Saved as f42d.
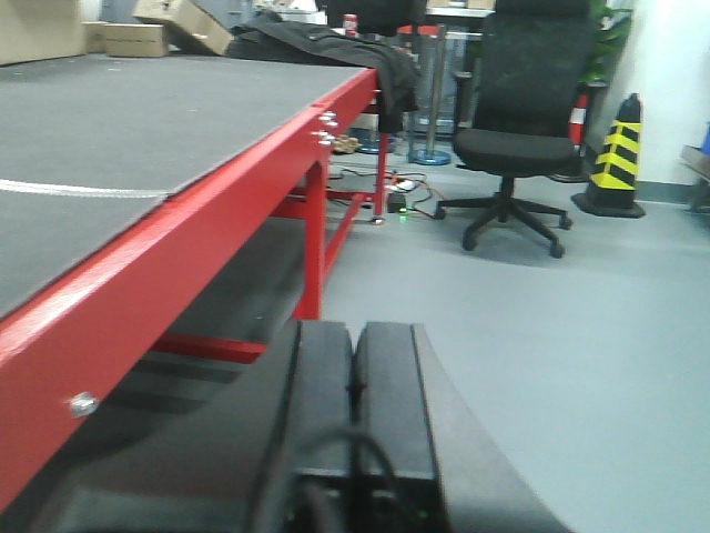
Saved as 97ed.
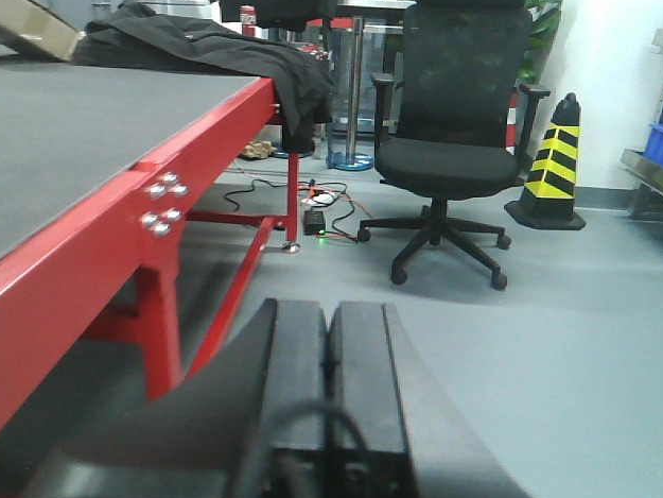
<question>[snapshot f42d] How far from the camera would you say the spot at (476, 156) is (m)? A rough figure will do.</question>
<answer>2.3</answer>
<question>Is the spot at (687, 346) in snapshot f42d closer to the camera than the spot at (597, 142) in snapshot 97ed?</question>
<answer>yes</answer>
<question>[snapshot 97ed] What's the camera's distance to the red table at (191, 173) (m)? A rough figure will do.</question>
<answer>0.7</answer>
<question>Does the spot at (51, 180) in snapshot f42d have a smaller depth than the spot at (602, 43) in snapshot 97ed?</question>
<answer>yes</answer>
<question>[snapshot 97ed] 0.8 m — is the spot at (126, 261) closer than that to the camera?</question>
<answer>yes</answer>
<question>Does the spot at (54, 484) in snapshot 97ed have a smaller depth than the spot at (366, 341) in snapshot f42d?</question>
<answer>yes</answer>
